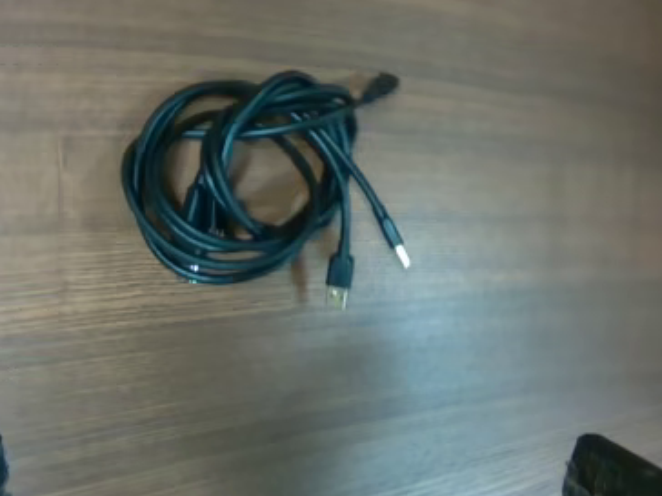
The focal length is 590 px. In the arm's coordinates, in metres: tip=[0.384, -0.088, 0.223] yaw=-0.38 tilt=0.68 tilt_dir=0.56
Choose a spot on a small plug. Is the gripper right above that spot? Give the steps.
Small plug: pixel (341, 266)
Going straight down, the gripper lands at: (92, 341)
Gap right in the image: about 0.139 m
Gap up in the image: about 0.044 m
Image right, in the arm's axes = (cos(yaw), sin(yaw)) = (cos(-0.38), sin(-0.38)) = (0.929, -0.371)
Image up, in the arm's axes = (-sin(yaw), cos(yaw)) = (0.371, 0.929)
Move = gap right * image right + gap up * image up = 0.139 * (0.929, -0.371) + 0.044 * (0.371, 0.929) = (0.145, -0.011) m
New position = tip + move = (0.384, -0.088) + (0.145, -0.011) = (0.529, -0.099) m
Length of the move = sqrt(0.145^2 + (-0.011)^2) = 0.145 m
Lined up (within 0.02 m)? 0.145 >= 0.02, so no
